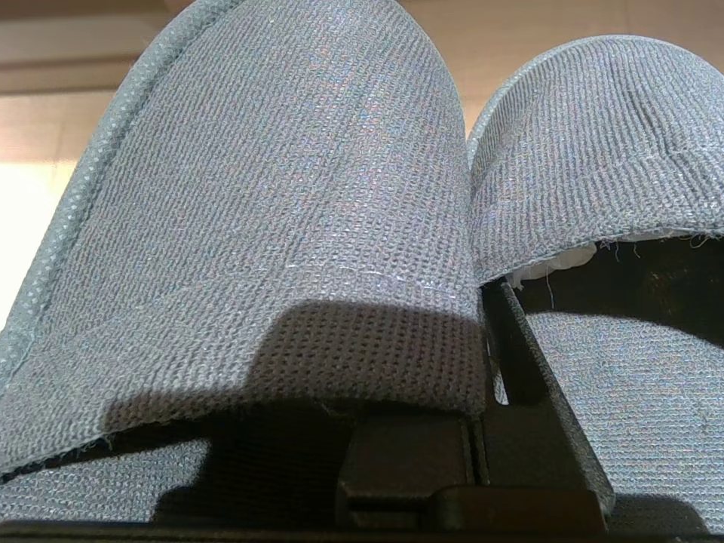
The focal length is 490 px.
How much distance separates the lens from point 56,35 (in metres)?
0.78

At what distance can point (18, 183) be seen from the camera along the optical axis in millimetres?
812

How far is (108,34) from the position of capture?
76.2cm

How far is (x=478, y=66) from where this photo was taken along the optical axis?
0.73m

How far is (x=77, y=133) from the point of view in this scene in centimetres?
81.7

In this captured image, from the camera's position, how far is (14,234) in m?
0.79

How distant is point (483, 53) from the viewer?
737 mm

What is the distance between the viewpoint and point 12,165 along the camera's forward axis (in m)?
0.82
